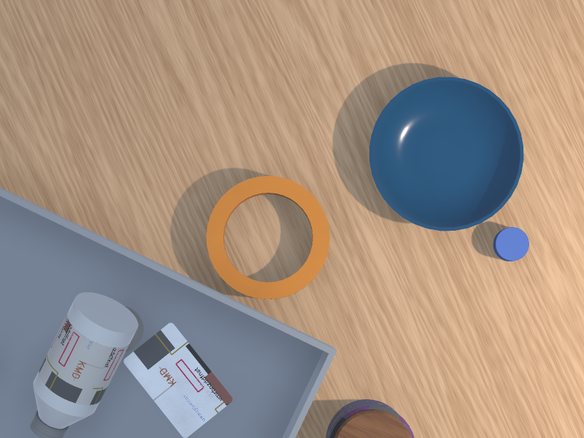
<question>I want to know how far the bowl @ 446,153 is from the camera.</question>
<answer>around 1.91 m</answer>
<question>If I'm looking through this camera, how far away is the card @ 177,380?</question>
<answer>around 1.90 m</answer>
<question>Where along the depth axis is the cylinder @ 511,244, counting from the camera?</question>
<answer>around 1.89 m</answer>
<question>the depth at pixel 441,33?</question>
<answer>around 1.92 m</answer>
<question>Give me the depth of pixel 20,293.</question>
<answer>around 1.91 m</answer>
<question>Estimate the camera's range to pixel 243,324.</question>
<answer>around 1.90 m</answer>
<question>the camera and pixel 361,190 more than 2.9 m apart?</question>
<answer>no</answer>
